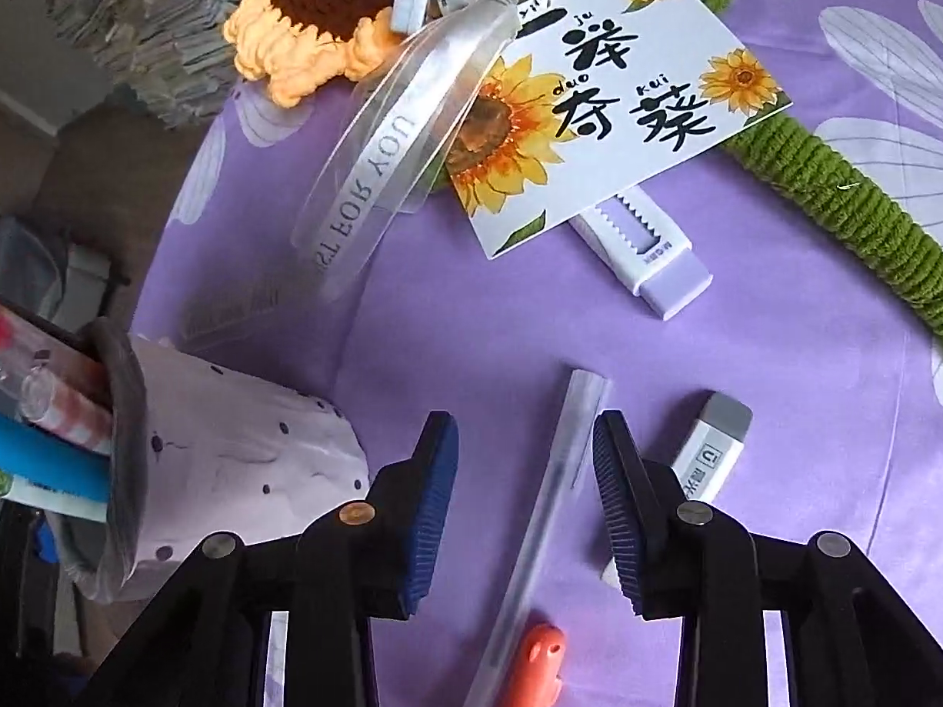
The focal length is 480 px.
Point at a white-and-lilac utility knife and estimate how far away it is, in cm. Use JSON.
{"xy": [648, 259], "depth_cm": 13.9}
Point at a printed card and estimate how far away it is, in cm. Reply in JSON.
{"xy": [608, 99], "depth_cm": 14.1}
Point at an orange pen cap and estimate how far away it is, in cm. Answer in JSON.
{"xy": [527, 691], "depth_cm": 11.3}
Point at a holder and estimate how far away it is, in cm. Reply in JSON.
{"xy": [223, 459], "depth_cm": 9.6}
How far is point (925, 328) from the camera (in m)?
0.12
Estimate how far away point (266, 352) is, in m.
0.18
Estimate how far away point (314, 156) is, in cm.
21.3
